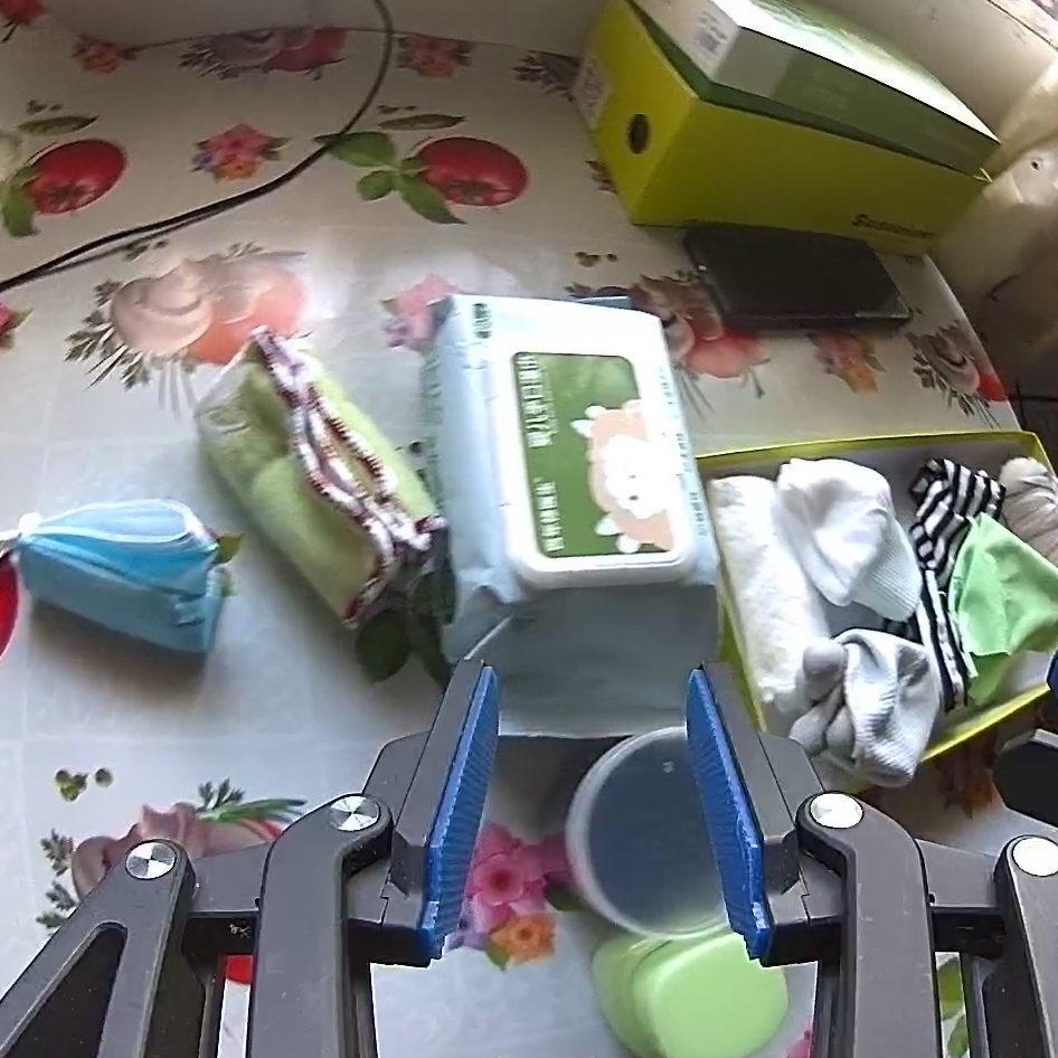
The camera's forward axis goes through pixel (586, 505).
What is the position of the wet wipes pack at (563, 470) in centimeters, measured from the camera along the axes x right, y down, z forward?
(-0.8, -1.2, 22.8)

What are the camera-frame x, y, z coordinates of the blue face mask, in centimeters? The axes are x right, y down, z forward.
(-15.8, 2.1, 20.2)

